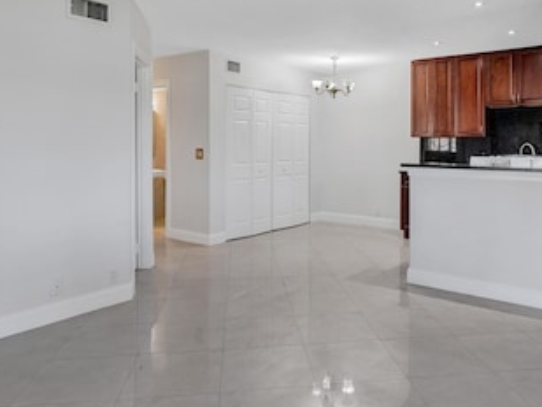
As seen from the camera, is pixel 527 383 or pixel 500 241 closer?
pixel 527 383

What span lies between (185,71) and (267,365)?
4553mm

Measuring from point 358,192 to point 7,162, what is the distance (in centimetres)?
543

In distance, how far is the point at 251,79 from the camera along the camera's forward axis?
685 cm

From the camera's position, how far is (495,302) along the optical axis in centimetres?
410

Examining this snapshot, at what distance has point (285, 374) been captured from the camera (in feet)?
9.82

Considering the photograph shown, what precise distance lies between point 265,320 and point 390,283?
4.88 ft

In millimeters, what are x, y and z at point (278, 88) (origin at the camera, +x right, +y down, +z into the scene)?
(127, -1759, 7264)

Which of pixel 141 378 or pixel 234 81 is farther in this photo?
pixel 234 81

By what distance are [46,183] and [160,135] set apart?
19.3ft

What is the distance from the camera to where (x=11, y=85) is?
356 centimetres

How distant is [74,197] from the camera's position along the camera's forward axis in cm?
402

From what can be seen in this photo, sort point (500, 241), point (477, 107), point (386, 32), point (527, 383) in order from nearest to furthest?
point (527, 383) < point (500, 241) < point (386, 32) < point (477, 107)

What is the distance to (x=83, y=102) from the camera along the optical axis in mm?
3981

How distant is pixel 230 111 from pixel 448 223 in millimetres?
3407

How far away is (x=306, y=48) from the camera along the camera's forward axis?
5997 millimetres

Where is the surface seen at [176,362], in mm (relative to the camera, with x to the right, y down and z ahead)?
(-568, 962, 3213)

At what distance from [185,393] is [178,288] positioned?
6.54 ft

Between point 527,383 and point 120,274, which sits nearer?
point 527,383

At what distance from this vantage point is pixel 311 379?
291cm

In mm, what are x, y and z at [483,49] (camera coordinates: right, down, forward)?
(2691, -1947, 5808)

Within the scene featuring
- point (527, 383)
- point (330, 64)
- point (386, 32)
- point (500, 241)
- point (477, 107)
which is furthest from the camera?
point (330, 64)

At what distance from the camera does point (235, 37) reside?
5464 millimetres
